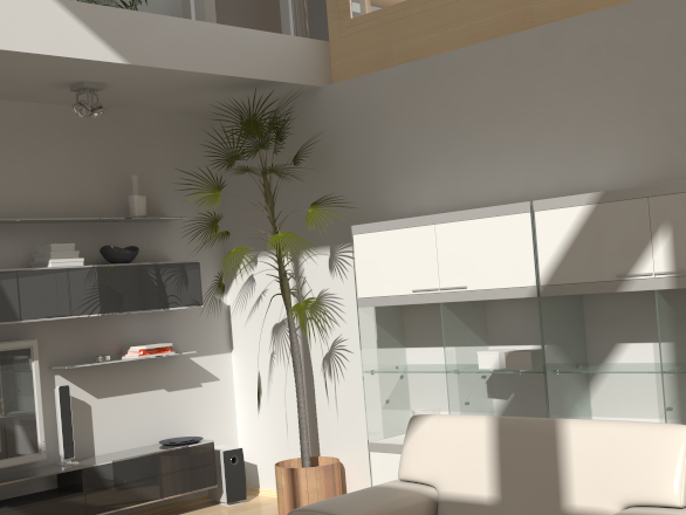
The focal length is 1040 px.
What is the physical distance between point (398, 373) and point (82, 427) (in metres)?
2.02

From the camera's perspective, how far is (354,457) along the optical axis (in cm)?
661

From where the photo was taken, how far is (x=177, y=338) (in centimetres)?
705

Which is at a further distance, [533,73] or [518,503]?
[533,73]

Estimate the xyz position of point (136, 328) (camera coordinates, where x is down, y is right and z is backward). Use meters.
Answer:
(0.47, -1.37, -6.81)

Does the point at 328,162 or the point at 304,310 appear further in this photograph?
the point at 328,162

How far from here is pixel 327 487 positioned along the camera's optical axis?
6401 mm

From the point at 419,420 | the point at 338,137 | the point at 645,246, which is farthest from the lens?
the point at 338,137

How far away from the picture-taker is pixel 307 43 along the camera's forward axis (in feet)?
21.7

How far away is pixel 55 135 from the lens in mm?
6478

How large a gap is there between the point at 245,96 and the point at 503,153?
190 cm

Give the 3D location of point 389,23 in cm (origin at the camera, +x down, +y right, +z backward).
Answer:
(-143, 28, -643)

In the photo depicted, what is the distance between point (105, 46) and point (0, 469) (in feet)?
8.38

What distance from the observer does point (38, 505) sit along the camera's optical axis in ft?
19.2

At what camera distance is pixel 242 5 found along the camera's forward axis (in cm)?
1294

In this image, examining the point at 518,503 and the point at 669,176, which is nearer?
the point at 518,503

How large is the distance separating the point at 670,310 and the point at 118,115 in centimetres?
378

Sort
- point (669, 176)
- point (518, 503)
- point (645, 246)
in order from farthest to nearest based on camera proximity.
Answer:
1. point (669, 176)
2. point (645, 246)
3. point (518, 503)

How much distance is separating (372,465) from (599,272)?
1836mm

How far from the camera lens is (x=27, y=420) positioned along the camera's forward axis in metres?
6.07

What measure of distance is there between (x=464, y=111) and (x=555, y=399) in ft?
5.71

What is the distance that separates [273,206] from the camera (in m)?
6.47

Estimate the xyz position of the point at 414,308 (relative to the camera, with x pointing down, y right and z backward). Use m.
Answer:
(0.31, 0.43, -6.23)
